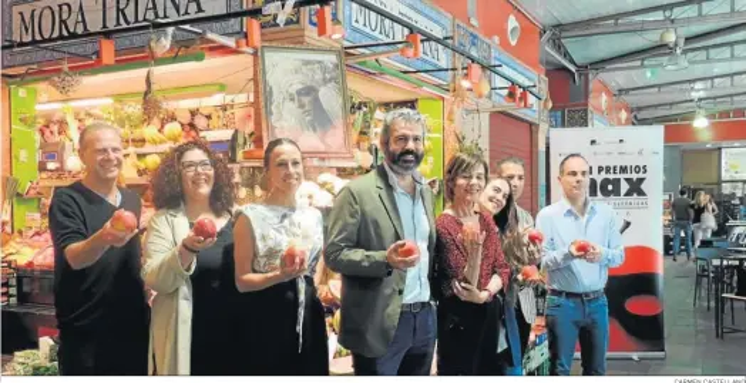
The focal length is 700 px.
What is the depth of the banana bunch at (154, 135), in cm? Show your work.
Edges: (144, 139), (167, 139)
Actual size ~ 9.6 cm
Size in pixels = 167 - 144 = 23 px
Depth = focal length * actual size / size in pixels = 700 * 9.6 / 23 = 292.2 cm
